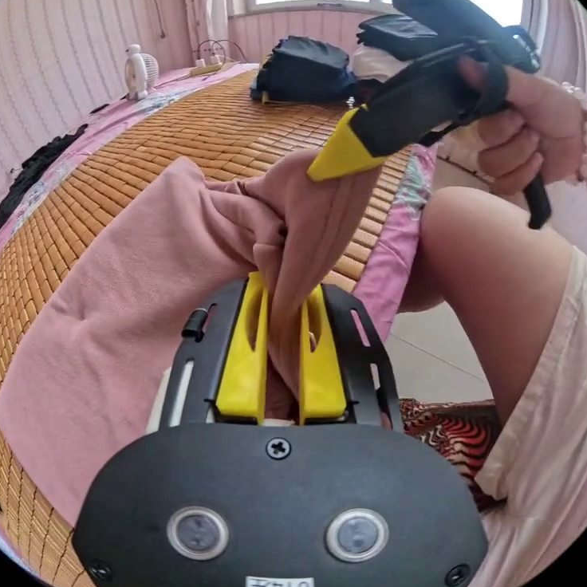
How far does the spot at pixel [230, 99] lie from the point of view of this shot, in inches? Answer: Measured from the camera, the spot at pixel [230, 99] is 26.4 in away.
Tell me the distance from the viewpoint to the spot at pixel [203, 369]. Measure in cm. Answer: The camera sees the spot at pixel [203, 369] at a depth of 7.1 cm.
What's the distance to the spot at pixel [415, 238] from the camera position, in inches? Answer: From where the picture was taken, the spot at pixel [415, 238] is about 14.9 in away.
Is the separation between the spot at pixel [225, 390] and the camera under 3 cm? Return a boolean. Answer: False
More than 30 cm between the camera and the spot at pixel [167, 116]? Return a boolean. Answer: True
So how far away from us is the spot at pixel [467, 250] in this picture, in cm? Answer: The spot at pixel [467, 250] sits 28.5 cm from the camera.
